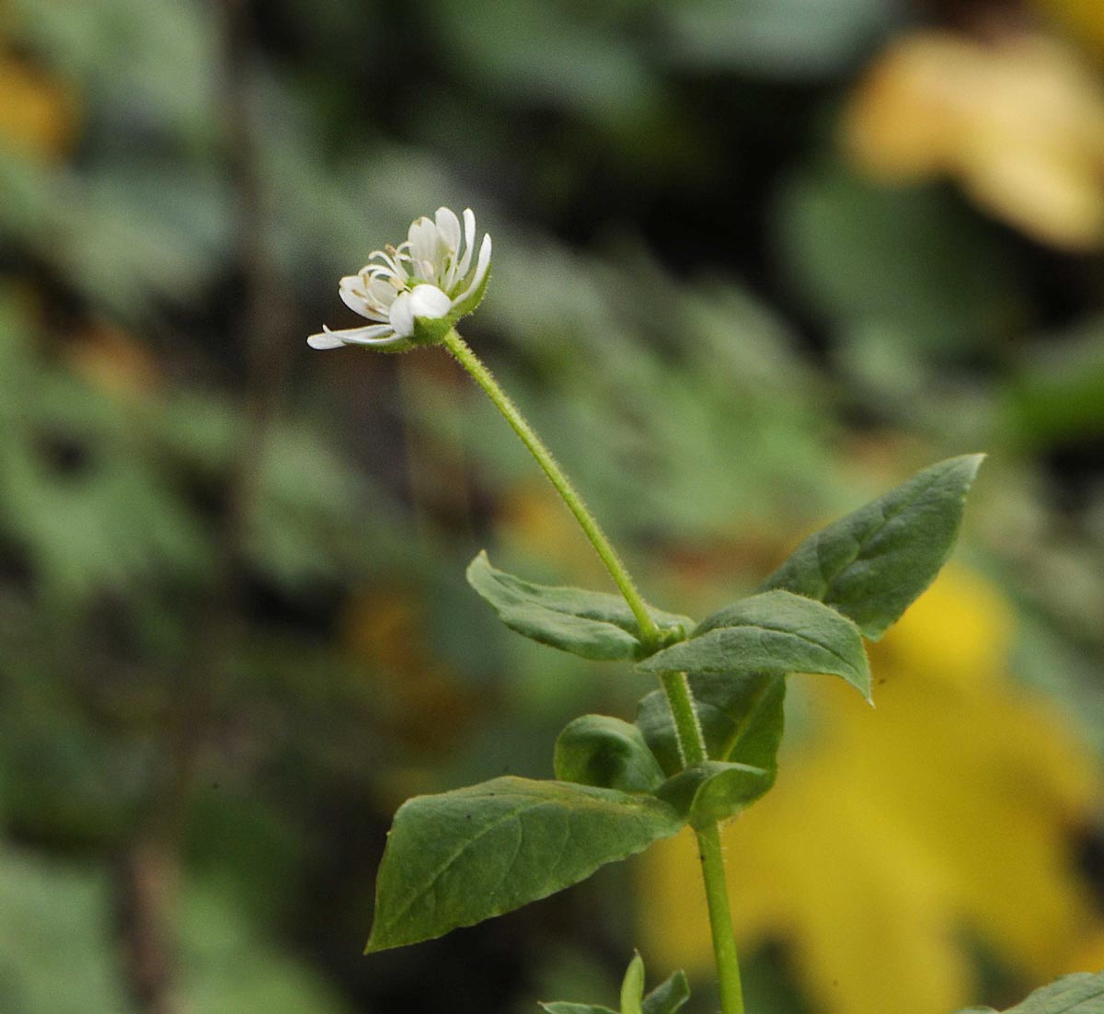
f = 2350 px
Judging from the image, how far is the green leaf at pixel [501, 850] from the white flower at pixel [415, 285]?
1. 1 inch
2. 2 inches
2. 2 inches
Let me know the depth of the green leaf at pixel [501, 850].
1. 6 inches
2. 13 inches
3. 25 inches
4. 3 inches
1. 6 inches
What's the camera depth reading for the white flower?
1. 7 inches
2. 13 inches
1. 7 inches
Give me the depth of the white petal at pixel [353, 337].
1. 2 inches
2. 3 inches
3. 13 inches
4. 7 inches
4. 7 inches
